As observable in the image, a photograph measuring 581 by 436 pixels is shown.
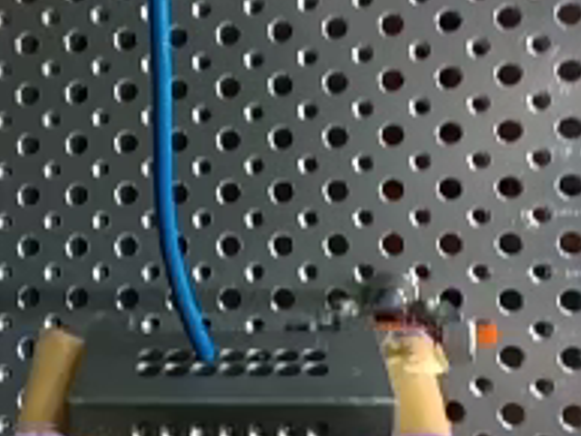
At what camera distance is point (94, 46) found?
0.35 meters

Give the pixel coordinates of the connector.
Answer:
[209,350]

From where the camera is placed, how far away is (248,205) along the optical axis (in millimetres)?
336

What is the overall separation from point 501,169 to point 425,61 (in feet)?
0.15

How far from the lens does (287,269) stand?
33.4 cm

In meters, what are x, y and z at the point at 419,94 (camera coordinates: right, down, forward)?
(0.046, -0.044, 0.330)

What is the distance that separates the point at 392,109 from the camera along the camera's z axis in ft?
1.08

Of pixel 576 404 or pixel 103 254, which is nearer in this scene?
pixel 576 404

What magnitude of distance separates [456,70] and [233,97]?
0.266 feet

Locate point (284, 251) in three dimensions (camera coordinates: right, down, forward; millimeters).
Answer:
(-2, 12, 341)

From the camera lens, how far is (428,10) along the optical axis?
33.1 centimetres

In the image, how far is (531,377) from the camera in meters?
0.32

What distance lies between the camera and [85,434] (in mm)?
119

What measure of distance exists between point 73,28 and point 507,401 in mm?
212

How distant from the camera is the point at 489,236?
0.33m

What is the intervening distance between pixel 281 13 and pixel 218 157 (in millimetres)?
58
